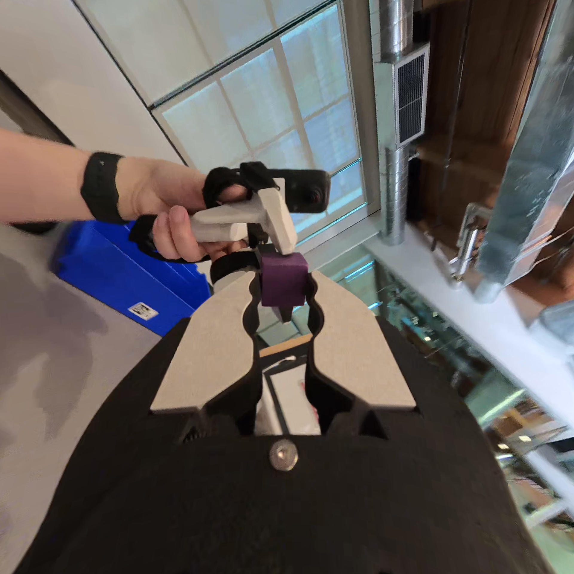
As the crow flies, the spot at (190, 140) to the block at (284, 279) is 2.96m.
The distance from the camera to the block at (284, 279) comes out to 0.13m.
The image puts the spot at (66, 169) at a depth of 0.23m.
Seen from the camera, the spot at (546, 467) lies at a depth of 2.68m.
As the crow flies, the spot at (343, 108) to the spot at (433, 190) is 1.60m.
